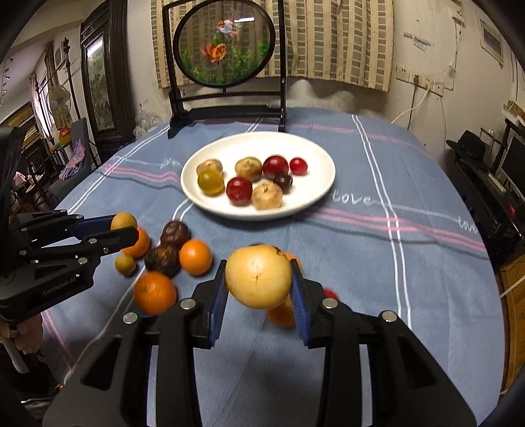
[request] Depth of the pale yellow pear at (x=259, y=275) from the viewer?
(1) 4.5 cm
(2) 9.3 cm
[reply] 2
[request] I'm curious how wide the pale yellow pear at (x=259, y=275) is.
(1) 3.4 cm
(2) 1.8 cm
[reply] 1
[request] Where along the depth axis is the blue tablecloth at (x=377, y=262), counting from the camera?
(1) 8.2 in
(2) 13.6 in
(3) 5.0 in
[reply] 1
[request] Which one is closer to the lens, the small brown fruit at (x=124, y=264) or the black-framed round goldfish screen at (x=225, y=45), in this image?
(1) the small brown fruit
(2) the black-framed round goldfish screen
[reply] 1
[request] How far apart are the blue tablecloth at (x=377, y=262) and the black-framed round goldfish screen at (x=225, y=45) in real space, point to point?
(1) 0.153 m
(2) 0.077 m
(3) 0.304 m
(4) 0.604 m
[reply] 4
